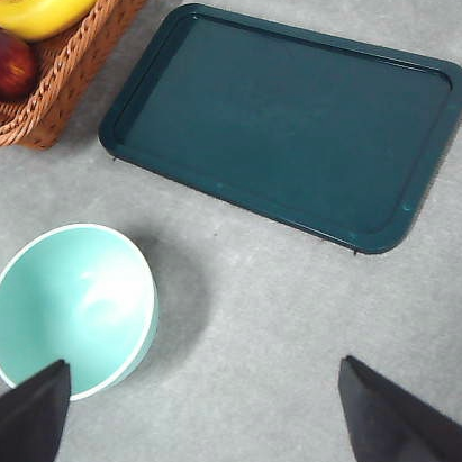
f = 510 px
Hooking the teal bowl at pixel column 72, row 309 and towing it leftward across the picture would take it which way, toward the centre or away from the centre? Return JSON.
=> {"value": "away from the centre"}
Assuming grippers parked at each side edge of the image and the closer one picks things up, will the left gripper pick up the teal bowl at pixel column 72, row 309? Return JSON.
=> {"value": "yes"}
